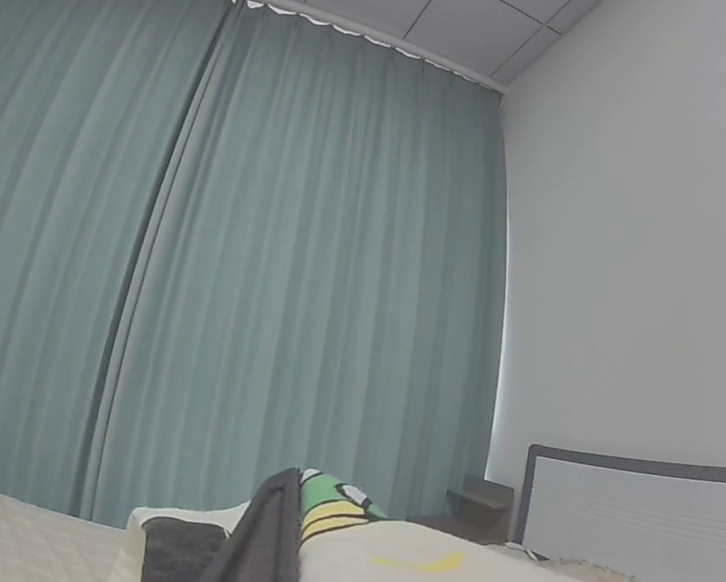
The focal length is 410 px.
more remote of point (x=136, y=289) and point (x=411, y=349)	point (x=411, y=349)
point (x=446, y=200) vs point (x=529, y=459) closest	point (x=529, y=459)
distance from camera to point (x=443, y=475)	6.2 feet
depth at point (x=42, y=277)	4.3 feet
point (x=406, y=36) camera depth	7.1 feet
